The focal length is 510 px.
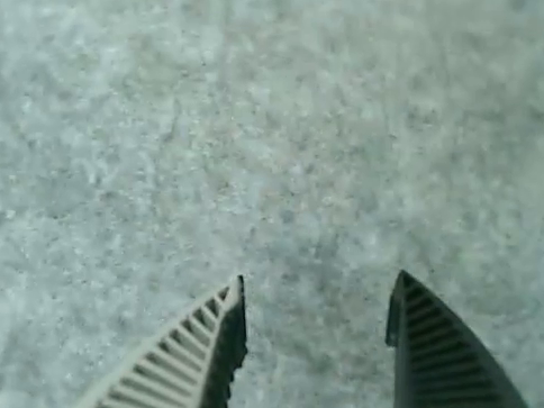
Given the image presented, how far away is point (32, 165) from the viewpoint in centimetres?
15.6

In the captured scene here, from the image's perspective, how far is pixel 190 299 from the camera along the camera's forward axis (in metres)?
0.15

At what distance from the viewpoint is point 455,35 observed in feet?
0.49

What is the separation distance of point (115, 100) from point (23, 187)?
3.7 cm

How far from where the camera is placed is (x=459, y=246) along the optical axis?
142 mm

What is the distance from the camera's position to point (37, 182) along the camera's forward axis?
0.510 feet

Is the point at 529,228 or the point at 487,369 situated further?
the point at 529,228

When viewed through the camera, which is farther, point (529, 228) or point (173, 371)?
point (529, 228)

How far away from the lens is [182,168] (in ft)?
0.50

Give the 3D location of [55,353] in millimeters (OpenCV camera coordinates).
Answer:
(-62, 43, 149)

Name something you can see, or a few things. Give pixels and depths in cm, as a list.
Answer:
- grey carpet (281, 128): 15.1 cm

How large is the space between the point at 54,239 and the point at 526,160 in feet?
0.46

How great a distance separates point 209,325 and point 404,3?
0.11 meters

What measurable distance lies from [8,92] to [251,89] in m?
0.07

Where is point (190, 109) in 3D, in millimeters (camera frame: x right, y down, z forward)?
(-24, -28, 155)

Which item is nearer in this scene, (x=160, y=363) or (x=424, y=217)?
(x=160, y=363)

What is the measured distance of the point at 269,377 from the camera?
14.0 cm

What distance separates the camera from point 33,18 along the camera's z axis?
0.16 m
